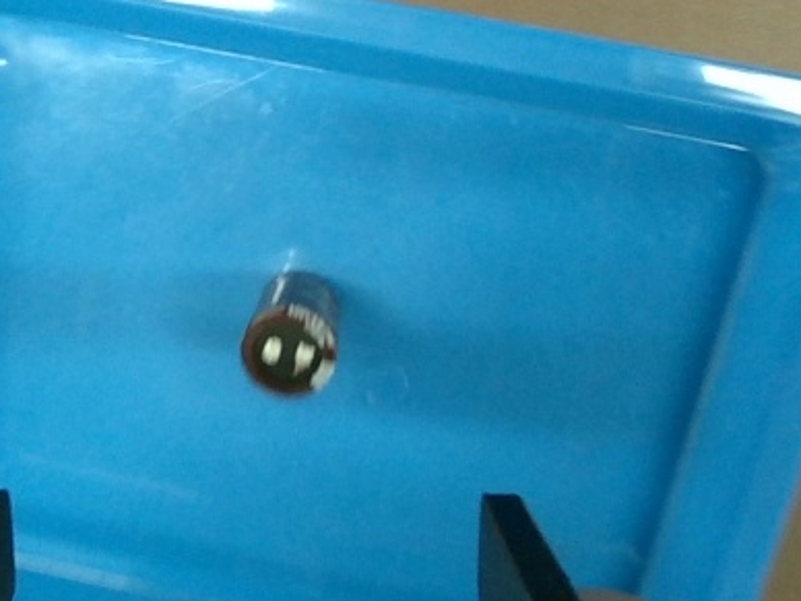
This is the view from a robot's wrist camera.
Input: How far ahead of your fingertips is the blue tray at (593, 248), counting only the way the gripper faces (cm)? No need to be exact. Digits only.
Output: 12
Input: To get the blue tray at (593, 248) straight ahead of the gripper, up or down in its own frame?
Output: up
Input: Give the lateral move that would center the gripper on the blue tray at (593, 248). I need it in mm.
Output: 116 to the right
